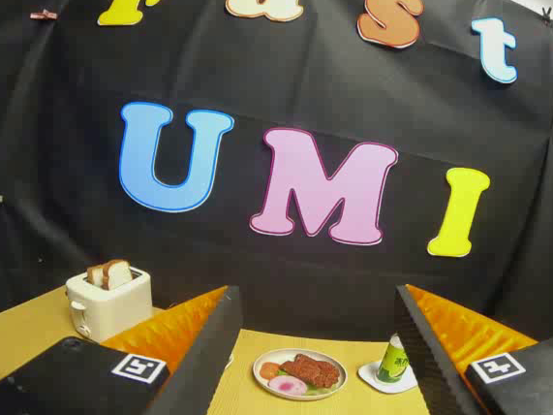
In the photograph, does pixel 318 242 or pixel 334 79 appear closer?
pixel 334 79

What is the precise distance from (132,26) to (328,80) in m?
0.644

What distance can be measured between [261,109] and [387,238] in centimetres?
50.8

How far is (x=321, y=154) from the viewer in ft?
2.547

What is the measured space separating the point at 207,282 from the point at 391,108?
2.428 ft

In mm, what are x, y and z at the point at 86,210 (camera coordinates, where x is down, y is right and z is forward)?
(35, -596, 868)

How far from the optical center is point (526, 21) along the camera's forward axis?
0.629m

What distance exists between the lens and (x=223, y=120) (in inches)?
30.63

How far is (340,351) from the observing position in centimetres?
74.0

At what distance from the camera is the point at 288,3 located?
2.301 feet

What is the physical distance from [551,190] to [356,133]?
0.685 m

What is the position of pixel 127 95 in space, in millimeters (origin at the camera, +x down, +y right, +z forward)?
(-344, -442, 788)

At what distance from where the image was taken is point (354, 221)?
0.804 metres

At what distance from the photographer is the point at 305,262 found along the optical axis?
83.5 cm

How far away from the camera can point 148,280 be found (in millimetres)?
755

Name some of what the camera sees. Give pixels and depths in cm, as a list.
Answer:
- small white saucer (371, 379): 59.1 cm
